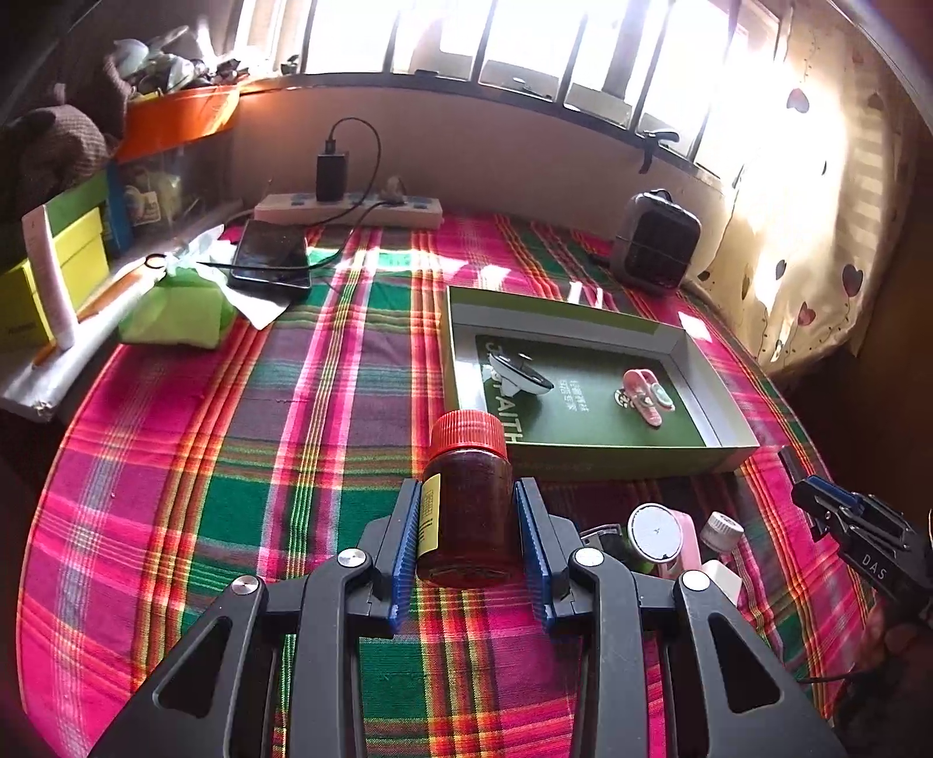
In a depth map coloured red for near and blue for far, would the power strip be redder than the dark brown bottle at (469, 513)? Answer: no
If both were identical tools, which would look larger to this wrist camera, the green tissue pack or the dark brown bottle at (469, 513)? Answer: the dark brown bottle
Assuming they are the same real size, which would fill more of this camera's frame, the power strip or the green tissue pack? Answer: the green tissue pack
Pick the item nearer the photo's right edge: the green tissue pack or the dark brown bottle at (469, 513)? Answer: the dark brown bottle
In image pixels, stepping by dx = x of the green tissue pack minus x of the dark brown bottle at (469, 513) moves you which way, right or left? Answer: left
